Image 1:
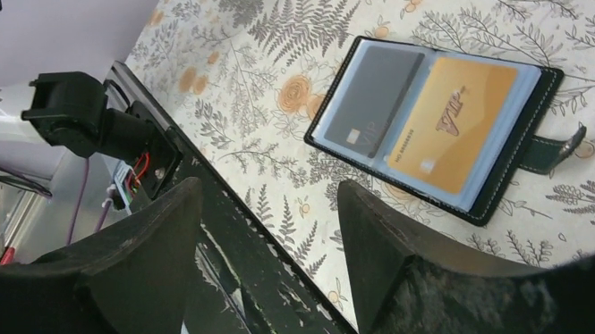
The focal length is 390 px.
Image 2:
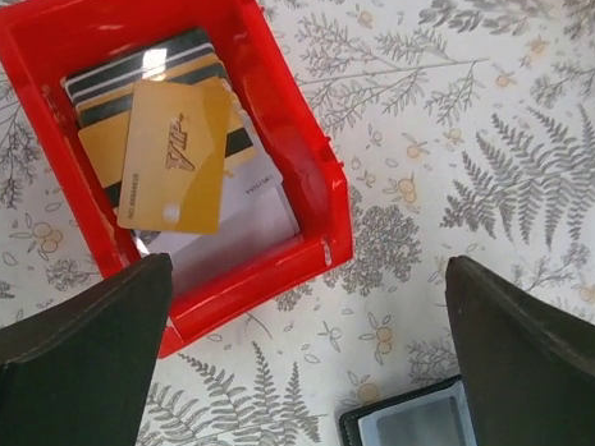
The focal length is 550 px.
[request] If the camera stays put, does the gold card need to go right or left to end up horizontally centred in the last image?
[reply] right
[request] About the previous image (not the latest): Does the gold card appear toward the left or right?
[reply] right
